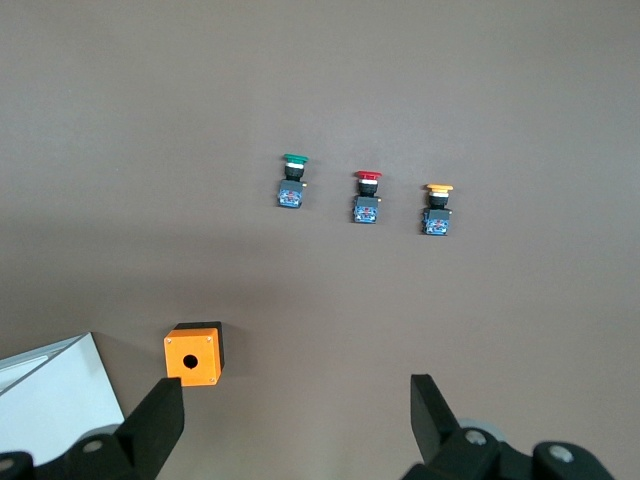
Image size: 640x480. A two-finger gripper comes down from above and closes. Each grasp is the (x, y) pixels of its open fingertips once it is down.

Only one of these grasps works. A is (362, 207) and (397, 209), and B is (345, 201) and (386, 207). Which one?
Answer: B

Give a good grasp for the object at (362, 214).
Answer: [[349, 195], [384, 199]]

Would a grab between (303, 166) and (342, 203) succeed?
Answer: No

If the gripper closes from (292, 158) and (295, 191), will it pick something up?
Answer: No

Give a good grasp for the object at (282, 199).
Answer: [[276, 177], [313, 185]]

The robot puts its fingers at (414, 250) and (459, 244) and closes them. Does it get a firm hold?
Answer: No

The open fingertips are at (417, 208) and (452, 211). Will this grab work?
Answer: Yes

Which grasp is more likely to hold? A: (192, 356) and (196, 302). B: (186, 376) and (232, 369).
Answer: B

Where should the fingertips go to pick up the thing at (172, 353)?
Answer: [[165, 331], [223, 327]]

